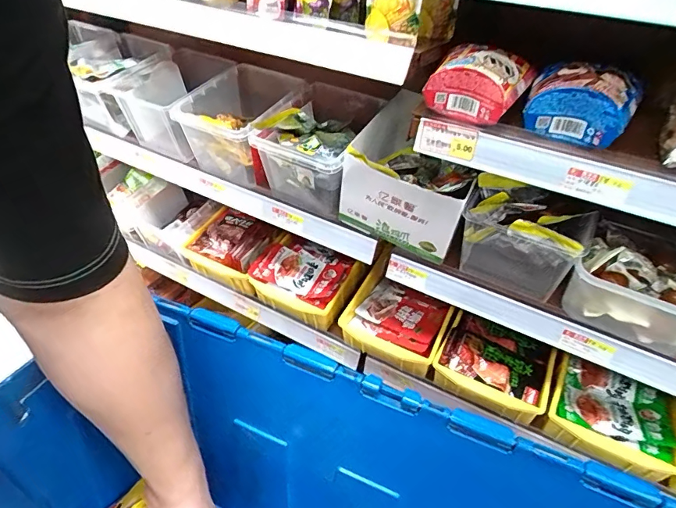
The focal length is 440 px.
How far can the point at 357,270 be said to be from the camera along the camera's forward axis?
861 millimetres

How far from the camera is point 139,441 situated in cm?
35.9

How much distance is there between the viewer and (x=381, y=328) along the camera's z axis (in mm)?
797

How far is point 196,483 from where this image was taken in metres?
0.41

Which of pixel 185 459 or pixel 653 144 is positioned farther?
pixel 653 144

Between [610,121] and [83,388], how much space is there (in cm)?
55.6

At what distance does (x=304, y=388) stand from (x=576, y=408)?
20.66 inches

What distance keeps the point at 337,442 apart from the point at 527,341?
472mm

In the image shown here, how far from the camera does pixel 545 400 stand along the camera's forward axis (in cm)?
67.8

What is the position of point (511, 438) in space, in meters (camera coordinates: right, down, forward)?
(0.135, 0.143, 0.344)

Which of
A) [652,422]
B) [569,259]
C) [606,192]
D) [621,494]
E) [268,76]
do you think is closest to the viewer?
[621,494]

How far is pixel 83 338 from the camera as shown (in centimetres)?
30.2

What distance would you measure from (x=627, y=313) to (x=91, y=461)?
642 mm

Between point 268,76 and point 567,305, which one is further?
point 268,76

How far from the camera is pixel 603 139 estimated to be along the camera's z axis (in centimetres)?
50.1

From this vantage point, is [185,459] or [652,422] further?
[652,422]

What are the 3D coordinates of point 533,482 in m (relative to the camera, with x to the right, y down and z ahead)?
(0.155, 0.181, 0.350)

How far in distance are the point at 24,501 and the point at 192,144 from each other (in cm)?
56.5

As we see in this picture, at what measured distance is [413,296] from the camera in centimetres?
85.3

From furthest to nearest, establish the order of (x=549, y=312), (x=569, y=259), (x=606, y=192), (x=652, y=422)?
(x=652, y=422) → (x=549, y=312) → (x=569, y=259) → (x=606, y=192)

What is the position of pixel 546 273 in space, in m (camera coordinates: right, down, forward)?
(0.294, 0.027, 0.622)

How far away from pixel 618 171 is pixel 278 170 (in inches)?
18.66

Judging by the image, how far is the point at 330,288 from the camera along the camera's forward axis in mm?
831
